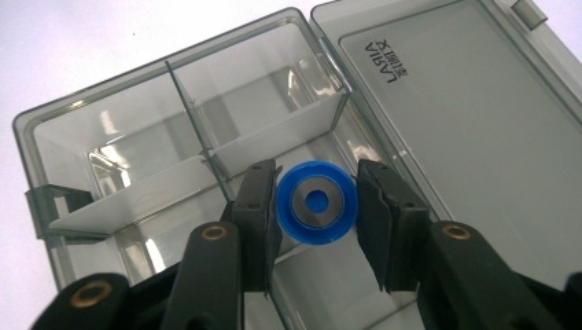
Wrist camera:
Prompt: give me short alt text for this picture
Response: gripper holding a blue ring-shaped part over a clear case

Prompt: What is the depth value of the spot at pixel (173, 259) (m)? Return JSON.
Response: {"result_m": 0.145}

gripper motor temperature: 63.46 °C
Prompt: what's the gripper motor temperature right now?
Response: the gripper motor is at 63.46 °c.

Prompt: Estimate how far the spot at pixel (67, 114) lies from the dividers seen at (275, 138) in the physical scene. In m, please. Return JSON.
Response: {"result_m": 0.088}

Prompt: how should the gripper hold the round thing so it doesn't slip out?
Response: squeeze gently from both sides

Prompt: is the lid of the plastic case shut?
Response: no, the lid is open.

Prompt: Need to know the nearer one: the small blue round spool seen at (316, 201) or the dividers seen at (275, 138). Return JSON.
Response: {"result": "small blue round spool"}

